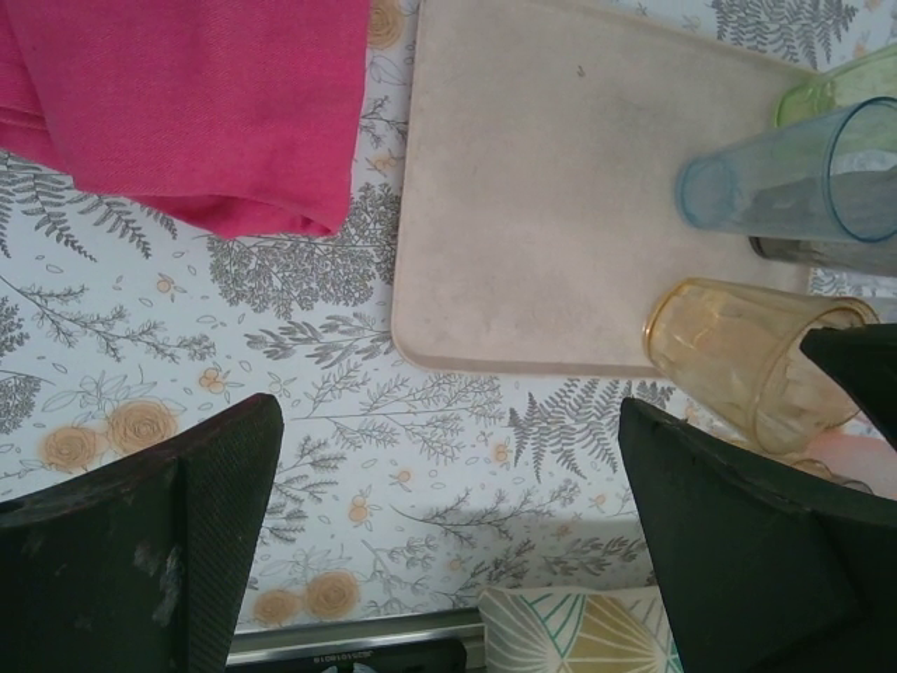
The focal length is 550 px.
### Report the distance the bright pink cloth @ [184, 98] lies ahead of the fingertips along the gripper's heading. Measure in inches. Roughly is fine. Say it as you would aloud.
Eight inches.

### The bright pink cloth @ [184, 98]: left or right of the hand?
Left.

